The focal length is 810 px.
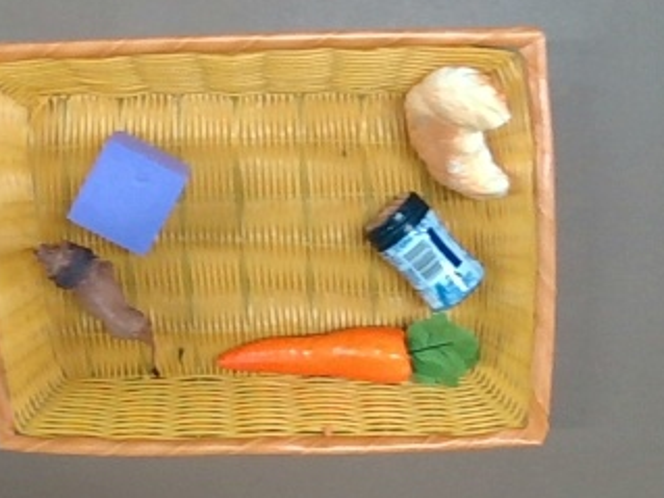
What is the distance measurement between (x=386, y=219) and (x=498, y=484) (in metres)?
0.238

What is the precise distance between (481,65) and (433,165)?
0.073 m

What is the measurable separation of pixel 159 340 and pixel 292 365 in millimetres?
104

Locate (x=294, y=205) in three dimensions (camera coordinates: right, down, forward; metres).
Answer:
(-0.029, -0.032, 0.599)

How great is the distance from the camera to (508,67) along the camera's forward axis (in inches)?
21.49

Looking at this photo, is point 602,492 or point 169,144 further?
point 602,492

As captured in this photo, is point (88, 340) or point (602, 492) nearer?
point (88, 340)

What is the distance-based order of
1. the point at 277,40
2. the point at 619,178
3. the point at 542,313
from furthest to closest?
1. the point at 619,178
2. the point at 542,313
3. the point at 277,40

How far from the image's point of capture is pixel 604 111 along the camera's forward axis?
0.607m

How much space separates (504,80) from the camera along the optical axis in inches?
21.68

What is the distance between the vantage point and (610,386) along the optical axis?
2.096ft

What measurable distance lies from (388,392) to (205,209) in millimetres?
191

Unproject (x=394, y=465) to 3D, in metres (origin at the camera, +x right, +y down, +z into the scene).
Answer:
(0.048, 0.170, 0.638)

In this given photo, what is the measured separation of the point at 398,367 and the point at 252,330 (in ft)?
0.370

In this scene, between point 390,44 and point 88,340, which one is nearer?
point 390,44

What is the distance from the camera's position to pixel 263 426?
0.574 m

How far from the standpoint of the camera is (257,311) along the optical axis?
0.609m

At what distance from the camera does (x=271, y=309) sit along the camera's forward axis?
610 mm

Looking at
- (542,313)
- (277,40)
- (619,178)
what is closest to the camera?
(277,40)

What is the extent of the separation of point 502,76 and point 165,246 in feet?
0.876

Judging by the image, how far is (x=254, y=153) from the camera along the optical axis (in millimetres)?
591

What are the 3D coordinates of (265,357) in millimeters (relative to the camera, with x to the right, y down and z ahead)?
(-50, 81, 599)

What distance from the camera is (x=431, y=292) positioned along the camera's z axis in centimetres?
57.6
